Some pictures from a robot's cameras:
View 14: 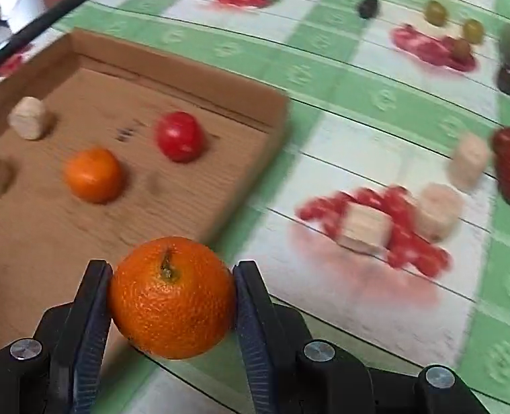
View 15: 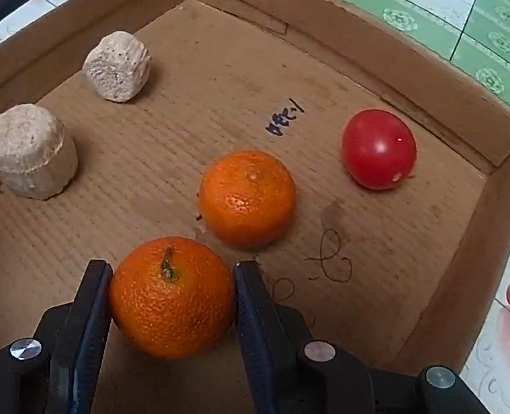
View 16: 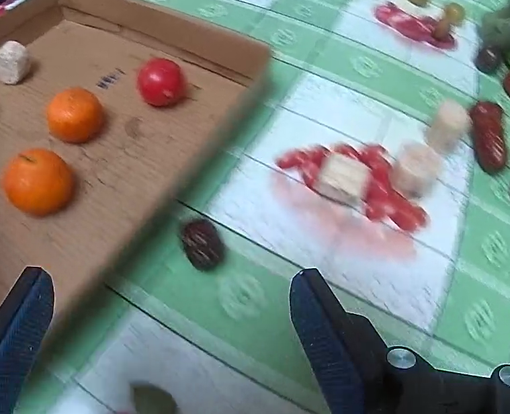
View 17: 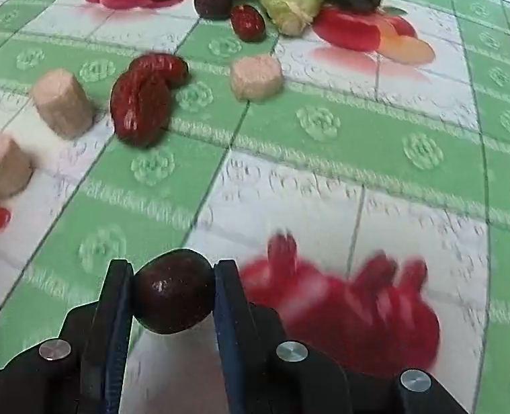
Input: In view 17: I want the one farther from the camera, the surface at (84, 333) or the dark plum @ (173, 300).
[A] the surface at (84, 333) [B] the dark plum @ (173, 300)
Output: B
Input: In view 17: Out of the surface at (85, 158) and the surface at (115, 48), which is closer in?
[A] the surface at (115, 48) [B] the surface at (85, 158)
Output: B
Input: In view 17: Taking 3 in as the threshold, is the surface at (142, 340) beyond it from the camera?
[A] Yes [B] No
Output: A
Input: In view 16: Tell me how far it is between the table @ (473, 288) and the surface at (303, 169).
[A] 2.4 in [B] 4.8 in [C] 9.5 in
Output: B
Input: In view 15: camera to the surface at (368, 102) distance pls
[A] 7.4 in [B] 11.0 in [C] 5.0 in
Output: A
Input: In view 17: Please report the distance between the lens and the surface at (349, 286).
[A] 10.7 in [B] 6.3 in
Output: B
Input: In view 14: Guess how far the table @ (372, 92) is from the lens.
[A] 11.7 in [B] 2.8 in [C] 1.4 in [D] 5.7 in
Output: A
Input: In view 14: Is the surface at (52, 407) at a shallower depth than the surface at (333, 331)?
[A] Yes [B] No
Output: A
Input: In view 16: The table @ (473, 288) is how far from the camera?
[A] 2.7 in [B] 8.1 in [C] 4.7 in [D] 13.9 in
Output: B
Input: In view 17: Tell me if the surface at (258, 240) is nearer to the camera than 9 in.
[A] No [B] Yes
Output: B
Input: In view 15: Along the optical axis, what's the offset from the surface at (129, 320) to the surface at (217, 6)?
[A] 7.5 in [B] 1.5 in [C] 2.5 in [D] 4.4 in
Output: D
